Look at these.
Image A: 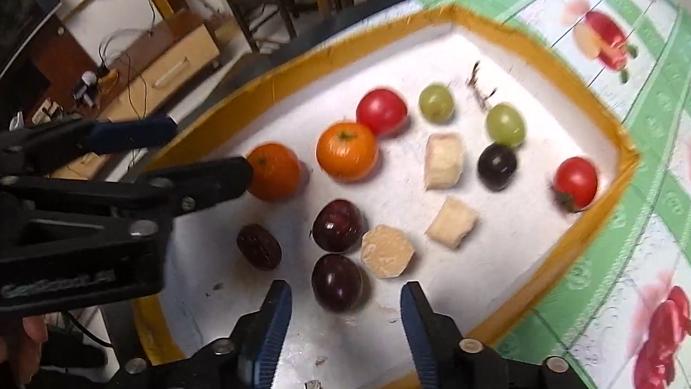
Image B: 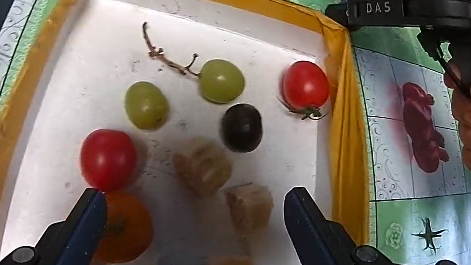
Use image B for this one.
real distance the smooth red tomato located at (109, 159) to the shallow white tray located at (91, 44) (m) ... 0.086
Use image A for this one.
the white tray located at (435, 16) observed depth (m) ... 0.205
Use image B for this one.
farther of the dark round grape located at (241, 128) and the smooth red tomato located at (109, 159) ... dark round grape
